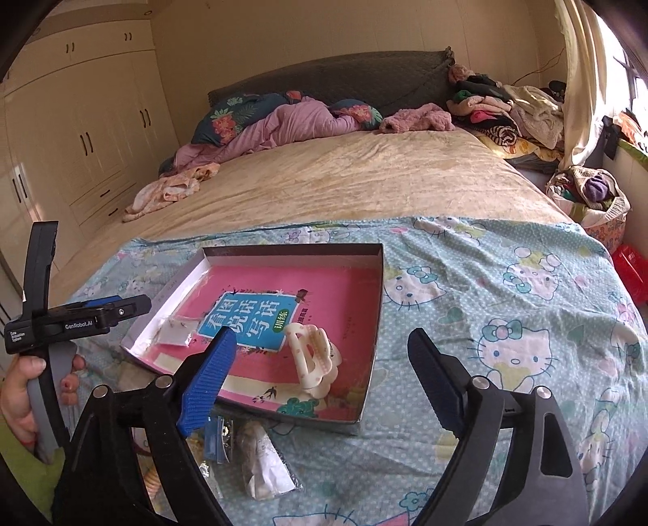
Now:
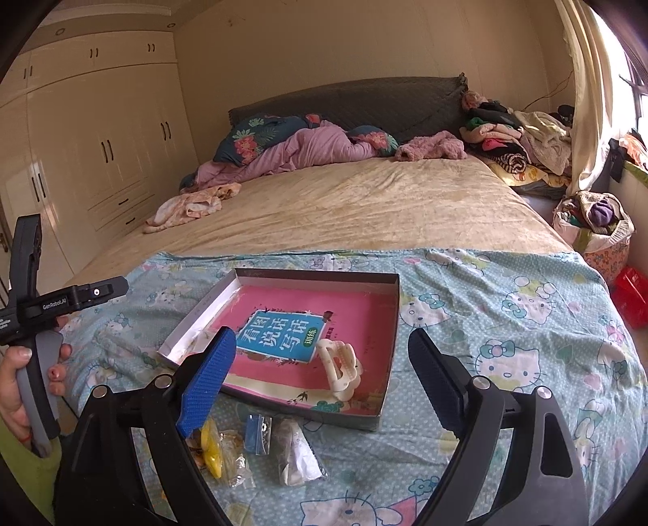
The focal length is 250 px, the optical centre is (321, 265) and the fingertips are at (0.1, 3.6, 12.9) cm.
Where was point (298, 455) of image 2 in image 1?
[264, 465]
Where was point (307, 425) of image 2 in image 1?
[276, 428]
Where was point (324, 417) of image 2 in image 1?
[295, 419]
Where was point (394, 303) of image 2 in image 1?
[377, 278]
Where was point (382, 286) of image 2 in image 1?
[363, 258]
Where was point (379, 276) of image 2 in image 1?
[360, 248]
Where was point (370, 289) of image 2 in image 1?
[350, 262]
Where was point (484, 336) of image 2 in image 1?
[485, 315]
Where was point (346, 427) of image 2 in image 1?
[322, 430]
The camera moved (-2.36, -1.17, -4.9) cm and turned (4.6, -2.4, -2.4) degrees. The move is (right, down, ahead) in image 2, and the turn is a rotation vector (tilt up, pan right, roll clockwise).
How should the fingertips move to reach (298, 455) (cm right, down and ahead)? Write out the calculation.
In image 1: (264, 465)
Lens distortion: too large to triangulate
Depth ≈ 18.1 cm
Right of the camera ≈ -2.2 cm
Down from the camera ≈ 17.6 cm
Offset = (right, down, depth) − fingertips = (-2.2, 17.6, 18.1) − (0.1, 3.6, 12.9) = (-2.3, 14.0, 5.2) cm
Between the fingers? no
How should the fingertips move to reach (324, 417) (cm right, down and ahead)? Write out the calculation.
In image 1: (295, 419)
Lens distortion: noticeable, but triangulation still works here
Without the rotation = (295, 419) rotated by (-4.6, 2.4, 2.4) degrees = (297, 446)
Shift in y = 446 − 417 = 29 px
Pixels from centre = 446 − 265 = 181 px
Depth = (focal length × move down − pixels from centre × move ahead) ÷ shift = (250 × (-1.17) − 181 × (-4.9)) ÷ 29 = (-292.5 − (-886.9)) ÷ 29 = 594.4 ÷ 29 = 20.5 cm
Right of the camera ≈ 0.2 cm
Down from the camera ≈ 14.5 cm
Offset = (right, down, depth) − fingertips = (0.2, 14.5, 20.5) − (0.1, 3.6, 12.9) = (0.1, 10.9, 7.6) cm
Between the fingers? no
